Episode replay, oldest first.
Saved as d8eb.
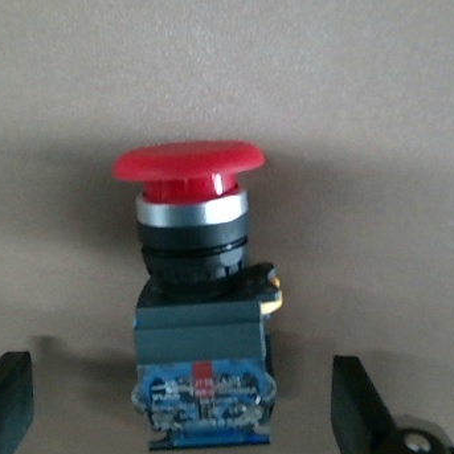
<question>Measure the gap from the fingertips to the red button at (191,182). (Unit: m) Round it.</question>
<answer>0.07 metres.</answer>
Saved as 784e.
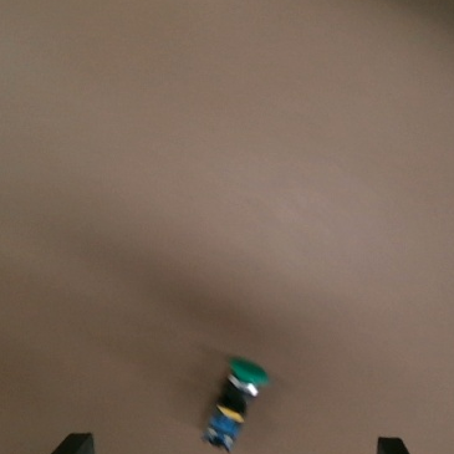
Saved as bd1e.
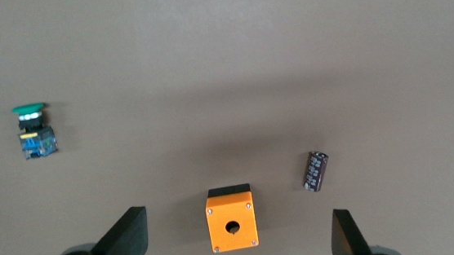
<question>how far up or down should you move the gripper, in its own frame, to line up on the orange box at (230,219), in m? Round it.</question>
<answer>Down by 0.16 metres.</answer>
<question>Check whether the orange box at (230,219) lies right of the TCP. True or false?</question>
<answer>False.</answer>
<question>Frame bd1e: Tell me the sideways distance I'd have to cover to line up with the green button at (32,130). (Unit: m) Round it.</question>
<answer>Left by 0.32 metres.</answer>
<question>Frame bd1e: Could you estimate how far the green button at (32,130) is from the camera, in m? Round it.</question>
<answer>0.45 metres.</answer>
